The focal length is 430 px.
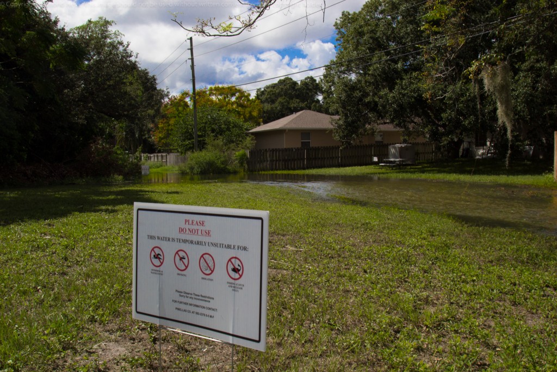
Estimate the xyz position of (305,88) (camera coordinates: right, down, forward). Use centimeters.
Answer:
(424, -1533, 6806)

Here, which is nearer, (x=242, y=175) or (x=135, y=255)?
(x=135, y=255)

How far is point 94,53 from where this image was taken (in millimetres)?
21422

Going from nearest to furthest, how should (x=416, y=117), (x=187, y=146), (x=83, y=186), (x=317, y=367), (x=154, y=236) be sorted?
(x=154, y=236) < (x=317, y=367) < (x=83, y=186) < (x=416, y=117) < (x=187, y=146)

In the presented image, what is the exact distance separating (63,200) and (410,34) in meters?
19.3

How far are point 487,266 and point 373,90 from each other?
69.1 feet

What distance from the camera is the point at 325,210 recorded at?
33.0 feet

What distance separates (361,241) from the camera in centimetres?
684

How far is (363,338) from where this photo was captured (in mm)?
3564

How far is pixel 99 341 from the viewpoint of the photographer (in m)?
3.43

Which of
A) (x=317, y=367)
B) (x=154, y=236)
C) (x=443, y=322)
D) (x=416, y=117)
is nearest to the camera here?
(x=154, y=236)

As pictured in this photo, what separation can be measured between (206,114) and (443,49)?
23.0 metres

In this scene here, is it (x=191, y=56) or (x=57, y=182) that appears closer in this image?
(x=57, y=182)

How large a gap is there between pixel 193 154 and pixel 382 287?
2531cm

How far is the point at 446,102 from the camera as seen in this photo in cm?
2114

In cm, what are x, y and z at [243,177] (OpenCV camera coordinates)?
(-198, -50, 2475)

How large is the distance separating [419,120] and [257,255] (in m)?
26.3

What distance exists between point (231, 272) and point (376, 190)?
1381cm

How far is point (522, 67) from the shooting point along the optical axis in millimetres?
17766

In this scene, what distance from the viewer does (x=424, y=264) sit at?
5.59m

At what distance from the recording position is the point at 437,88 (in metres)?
20.2

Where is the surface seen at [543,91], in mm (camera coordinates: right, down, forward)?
(10723, -3835, 17516)

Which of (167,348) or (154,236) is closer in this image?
(154,236)
